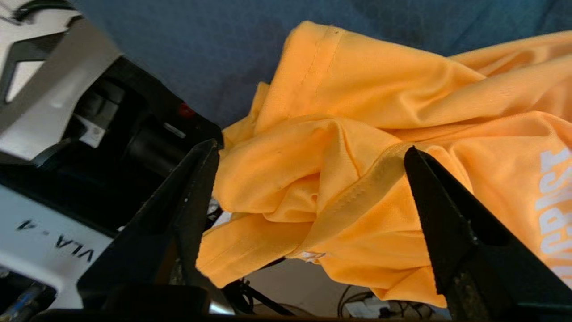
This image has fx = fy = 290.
range the garment at (357, 89) to point (60, 294) - 25.9 cm
viewer distance to the garment at (357, 89) - 13.5 cm
line length point (298, 36) to point (422, 191) - 8.2 cm
camera depth of point (118, 257) - 6.6 cm
point (422, 191) camera range - 10.0 cm
estimated depth of point (298, 36) - 12.6 cm
depth at point (359, 147) - 11.6 cm
lens-to-point (60, 294) distance - 21.8 cm
